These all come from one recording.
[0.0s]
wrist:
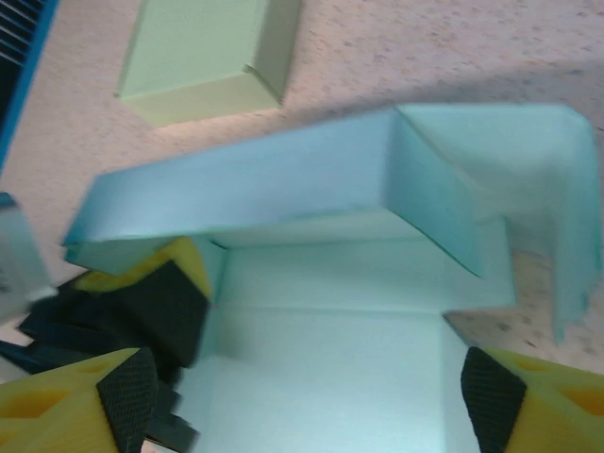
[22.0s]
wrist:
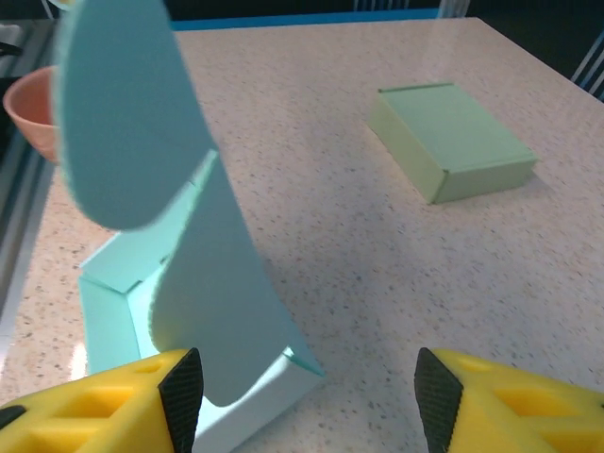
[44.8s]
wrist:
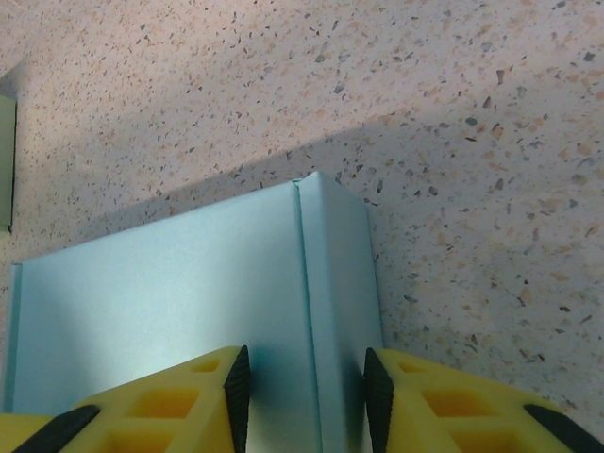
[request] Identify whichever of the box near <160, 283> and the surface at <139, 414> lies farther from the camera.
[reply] The box near <160, 283>
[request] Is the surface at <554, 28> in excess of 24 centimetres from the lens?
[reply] No
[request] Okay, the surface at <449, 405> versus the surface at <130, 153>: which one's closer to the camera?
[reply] The surface at <449, 405>
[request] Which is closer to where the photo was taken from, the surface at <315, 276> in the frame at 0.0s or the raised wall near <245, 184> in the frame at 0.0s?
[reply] The raised wall near <245, 184> in the frame at 0.0s
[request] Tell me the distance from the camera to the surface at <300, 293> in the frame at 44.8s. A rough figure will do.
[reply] About 9 centimetres
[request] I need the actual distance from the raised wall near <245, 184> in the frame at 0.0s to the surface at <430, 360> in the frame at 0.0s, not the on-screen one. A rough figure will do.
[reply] About 13 centimetres
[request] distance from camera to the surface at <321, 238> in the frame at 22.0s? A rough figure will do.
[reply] About 33 centimetres
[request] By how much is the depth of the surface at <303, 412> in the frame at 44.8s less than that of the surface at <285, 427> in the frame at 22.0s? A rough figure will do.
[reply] 14 centimetres
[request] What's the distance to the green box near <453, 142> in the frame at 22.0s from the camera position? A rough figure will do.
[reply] About 37 centimetres
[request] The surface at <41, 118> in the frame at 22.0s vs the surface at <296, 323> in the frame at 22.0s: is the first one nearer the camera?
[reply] No
